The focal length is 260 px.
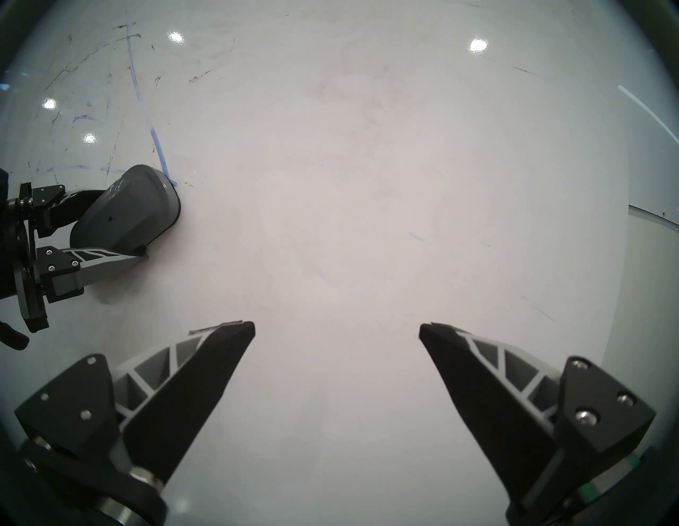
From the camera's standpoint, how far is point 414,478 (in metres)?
0.228

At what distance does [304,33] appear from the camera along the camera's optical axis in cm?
19.3

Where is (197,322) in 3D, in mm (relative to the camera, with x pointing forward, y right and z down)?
(221, -124, 58)

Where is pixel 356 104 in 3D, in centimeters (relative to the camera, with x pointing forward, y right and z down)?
(19.8, 1.6, -12.2)

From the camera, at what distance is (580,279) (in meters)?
0.205

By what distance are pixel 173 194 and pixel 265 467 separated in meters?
0.274

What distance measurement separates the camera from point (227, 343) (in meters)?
0.091

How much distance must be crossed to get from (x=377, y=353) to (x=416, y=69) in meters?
0.240

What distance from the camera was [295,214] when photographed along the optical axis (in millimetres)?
209

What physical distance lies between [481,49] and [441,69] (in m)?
0.046

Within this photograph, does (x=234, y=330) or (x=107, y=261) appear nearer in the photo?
(x=234, y=330)

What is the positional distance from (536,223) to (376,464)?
0.880ft

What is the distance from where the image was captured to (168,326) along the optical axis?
0.222 m

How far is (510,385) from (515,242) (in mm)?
185

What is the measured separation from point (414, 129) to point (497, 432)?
205 millimetres

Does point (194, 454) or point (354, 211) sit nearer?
point (354, 211)

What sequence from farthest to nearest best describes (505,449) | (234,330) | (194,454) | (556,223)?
(194,454), (556,223), (234,330), (505,449)

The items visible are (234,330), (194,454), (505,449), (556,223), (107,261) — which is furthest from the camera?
(194,454)

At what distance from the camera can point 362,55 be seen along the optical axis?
193mm

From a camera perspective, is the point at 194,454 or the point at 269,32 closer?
the point at 269,32

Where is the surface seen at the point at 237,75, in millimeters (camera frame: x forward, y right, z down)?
(199, -83, -153)

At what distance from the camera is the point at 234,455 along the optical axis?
23.1cm

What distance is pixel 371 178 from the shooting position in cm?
20.4
